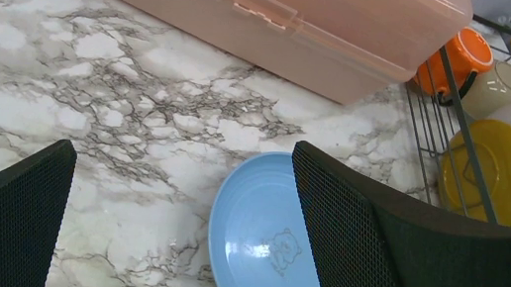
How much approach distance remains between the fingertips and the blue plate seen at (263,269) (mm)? It's 39 millimeters.
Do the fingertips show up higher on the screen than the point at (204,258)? Yes.
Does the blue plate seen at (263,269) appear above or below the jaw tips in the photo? In the photo, the blue plate seen at (263,269) is below the jaw tips.
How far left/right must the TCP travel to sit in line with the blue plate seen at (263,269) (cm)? Should be 7.2 centimeters right.
